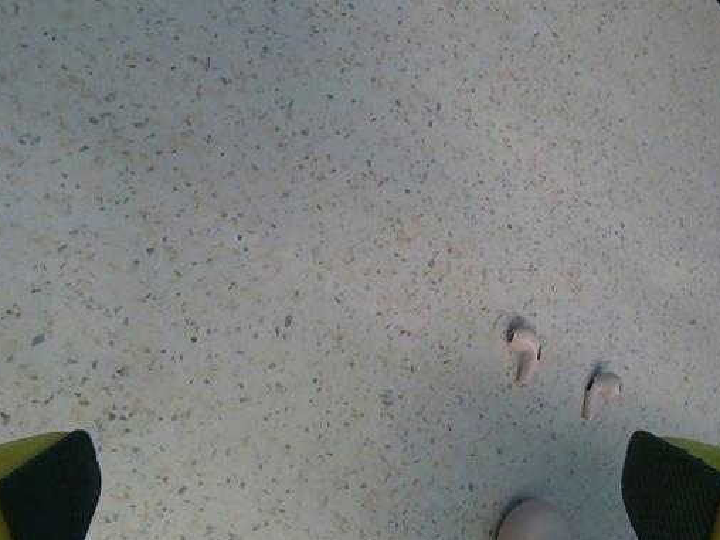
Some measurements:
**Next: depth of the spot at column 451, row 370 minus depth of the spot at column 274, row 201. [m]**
0.047 meters

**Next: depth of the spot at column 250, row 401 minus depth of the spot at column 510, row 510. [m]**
-0.074 meters

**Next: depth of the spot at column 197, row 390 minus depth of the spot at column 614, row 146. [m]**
-0.161 meters

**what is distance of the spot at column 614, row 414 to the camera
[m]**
0.358 meters

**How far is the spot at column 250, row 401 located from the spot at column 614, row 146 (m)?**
0.301 meters

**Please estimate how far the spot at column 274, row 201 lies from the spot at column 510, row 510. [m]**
0.210 meters

